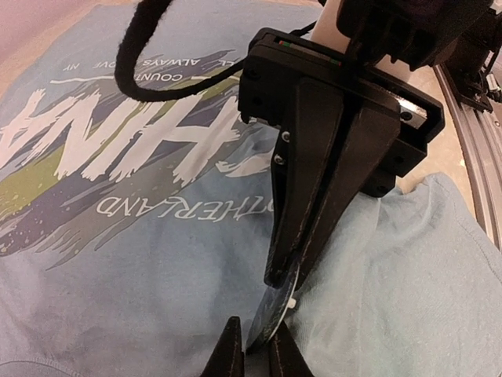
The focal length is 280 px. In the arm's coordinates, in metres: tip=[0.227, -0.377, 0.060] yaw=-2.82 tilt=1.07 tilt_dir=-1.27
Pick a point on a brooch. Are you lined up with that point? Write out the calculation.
Brooch: at (271, 314)
Going straight down, the gripper lands at: (251, 337)
Offset right in the picture ≈ 0.005 m
Offset up in the picture ≈ 0.003 m
Picture right, in the arm's axes = (cos(yaw), sin(yaw)) = (cos(-2.82), sin(-2.82)) = (-0.949, -0.316)
Picture up, in the arm's axes = (-sin(yaw), cos(yaw)) = (0.316, -0.949)
Move = offset right × picture right + offset up × picture up = 0.005 × (-0.949, -0.316) + 0.003 × (0.316, -0.949) = (-0.004, -0.004) m
Goal = tip + move = (0.227, -0.377) + (-0.004, -0.004) = (0.223, -0.381) m
Distance to move = √((-0.004)² + (-0.004)²) = 0.006 m
Lined up (within 0.02 m)? 0.006 < 0.02, so yes
